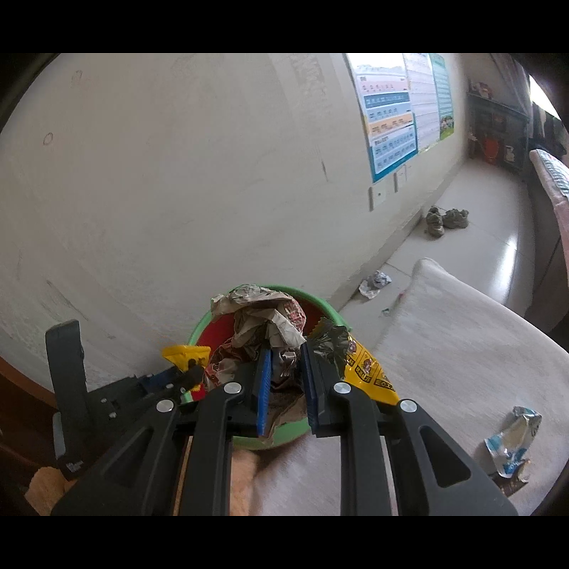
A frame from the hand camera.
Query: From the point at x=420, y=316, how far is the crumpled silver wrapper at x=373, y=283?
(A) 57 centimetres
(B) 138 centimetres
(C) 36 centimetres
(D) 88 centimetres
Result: (A)
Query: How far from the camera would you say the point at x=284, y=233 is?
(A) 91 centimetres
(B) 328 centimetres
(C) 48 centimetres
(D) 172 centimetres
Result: (C)
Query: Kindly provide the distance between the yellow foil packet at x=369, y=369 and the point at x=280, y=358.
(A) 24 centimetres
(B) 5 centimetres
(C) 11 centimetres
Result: (B)
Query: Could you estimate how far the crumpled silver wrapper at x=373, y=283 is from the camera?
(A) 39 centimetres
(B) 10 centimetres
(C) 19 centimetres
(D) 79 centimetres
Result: (D)
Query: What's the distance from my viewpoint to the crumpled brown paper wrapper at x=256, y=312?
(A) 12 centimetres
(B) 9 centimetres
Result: (A)
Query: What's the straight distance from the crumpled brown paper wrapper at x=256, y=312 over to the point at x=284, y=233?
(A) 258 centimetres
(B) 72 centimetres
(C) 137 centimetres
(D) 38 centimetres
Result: (D)
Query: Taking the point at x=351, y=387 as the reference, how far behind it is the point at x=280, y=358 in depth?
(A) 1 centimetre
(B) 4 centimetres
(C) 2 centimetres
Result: (B)
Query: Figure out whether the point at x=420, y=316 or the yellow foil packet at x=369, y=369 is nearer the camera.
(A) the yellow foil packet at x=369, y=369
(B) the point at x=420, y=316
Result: (A)
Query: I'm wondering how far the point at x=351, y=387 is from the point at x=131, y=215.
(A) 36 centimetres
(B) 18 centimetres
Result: (A)
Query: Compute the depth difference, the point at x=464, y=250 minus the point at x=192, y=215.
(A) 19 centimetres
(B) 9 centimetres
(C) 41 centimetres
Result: (C)
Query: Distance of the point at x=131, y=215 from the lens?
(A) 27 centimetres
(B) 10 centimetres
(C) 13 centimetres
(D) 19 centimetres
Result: (A)
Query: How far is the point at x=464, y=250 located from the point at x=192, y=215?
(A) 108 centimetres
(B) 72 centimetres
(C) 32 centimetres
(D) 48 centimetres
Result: (A)
